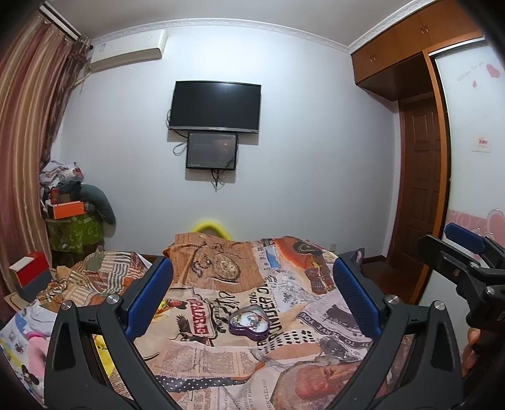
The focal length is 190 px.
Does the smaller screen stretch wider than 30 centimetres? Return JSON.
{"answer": true}

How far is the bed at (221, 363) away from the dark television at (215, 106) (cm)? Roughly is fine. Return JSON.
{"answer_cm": 158}

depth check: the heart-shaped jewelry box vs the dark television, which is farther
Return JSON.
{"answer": "dark television"}

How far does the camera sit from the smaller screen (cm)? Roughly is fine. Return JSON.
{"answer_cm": 145}

